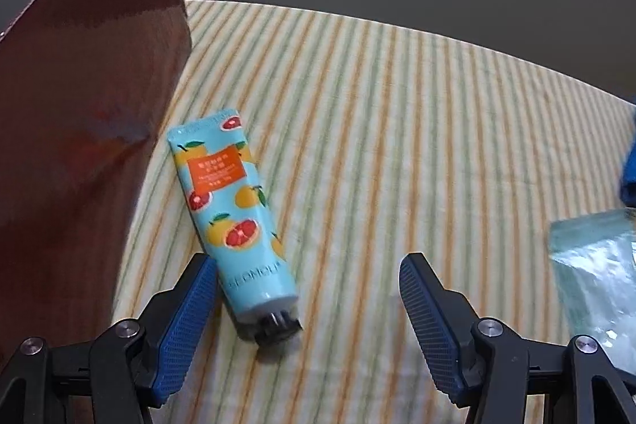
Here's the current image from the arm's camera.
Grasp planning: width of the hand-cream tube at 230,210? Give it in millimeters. 30
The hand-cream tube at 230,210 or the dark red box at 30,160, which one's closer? dark red box
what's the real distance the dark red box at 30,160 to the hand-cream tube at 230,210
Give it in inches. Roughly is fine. 3
